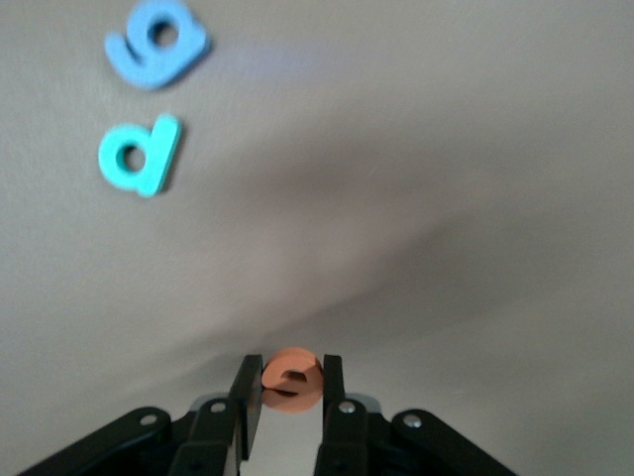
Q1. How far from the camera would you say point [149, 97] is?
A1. 14.9 centimeters

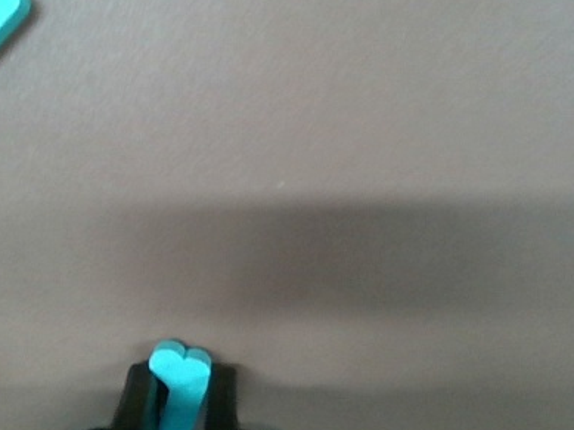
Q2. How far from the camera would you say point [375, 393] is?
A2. 16.6 centimeters

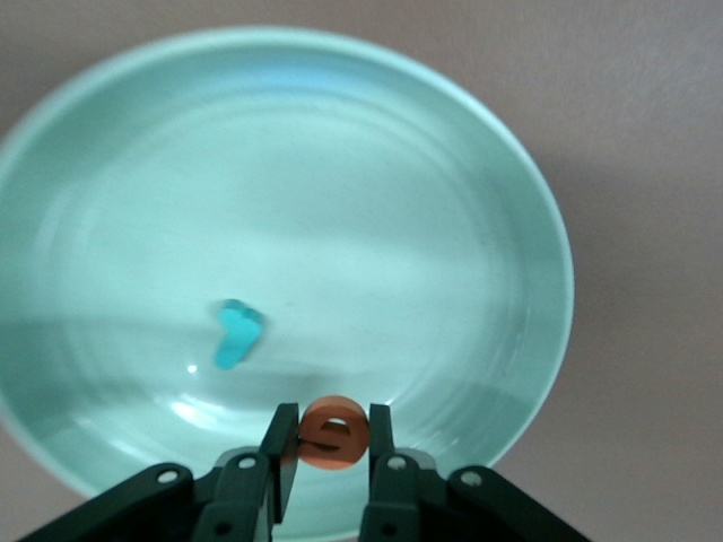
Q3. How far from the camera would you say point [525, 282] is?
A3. 15.9 centimeters

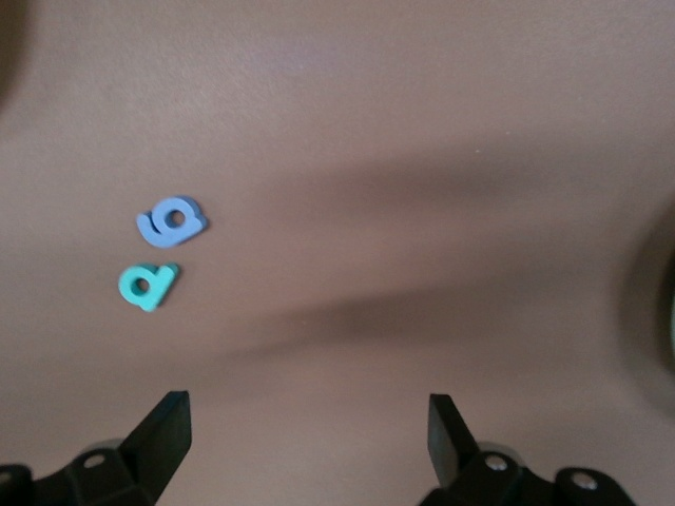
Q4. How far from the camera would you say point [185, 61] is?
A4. 20.8 centimeters

